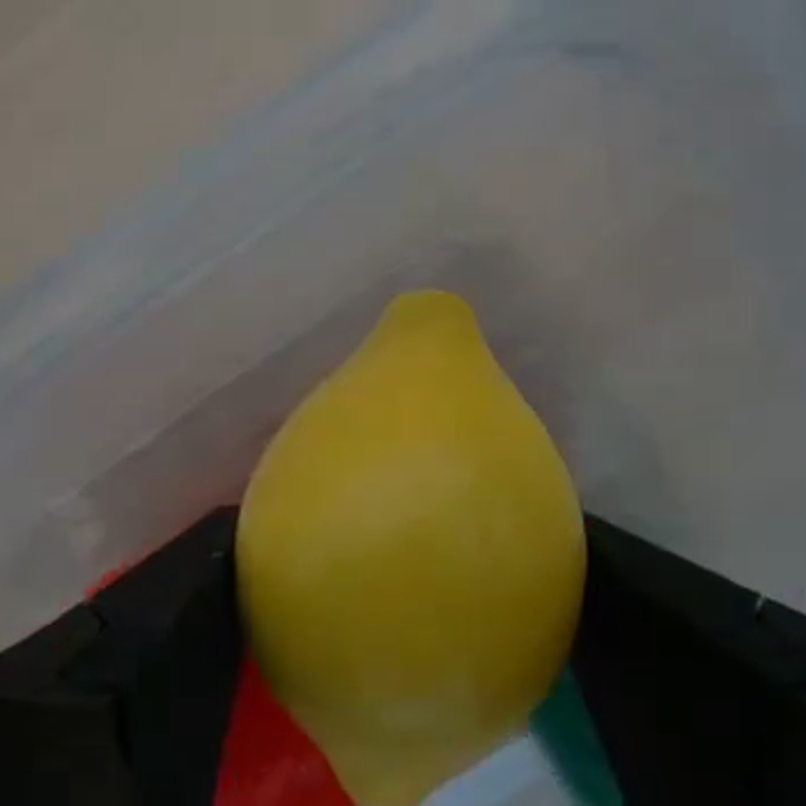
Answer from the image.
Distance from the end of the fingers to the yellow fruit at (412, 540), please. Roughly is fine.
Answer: The yellow fruit at (412, 540) is located 0.03 m from the end effector's fingertips.
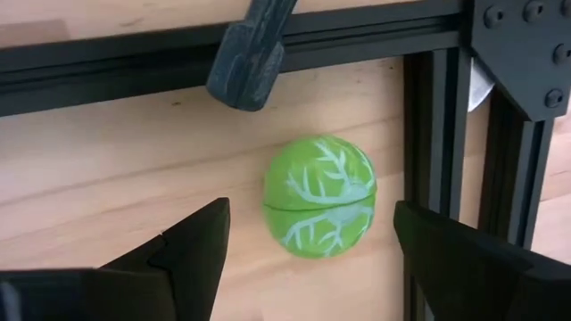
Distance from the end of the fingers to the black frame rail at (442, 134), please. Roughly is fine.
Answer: The black frame rail at (442, 134) is located 0.09 m from the end effector's fingertips.
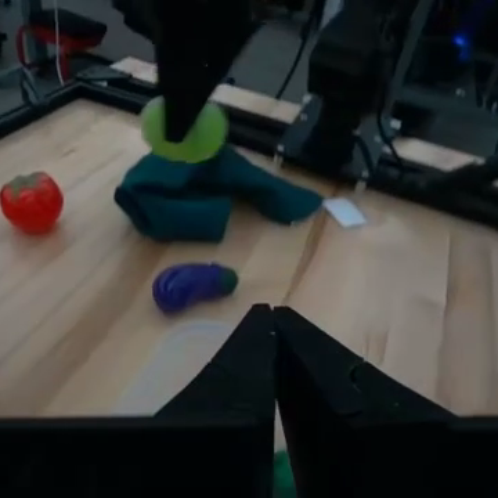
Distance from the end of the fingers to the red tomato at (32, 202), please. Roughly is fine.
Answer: The red tomato at (32, 202) is located 0.35 m from the end effector's fingertips.
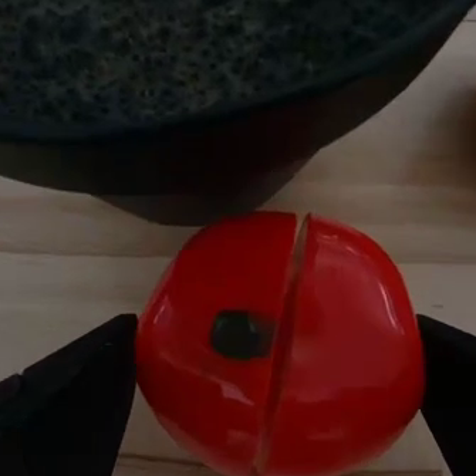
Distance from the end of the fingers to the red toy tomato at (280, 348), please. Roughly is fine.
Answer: The red toy tomato at (280, 348) is located 0.02 m from the end effector's fingertips.
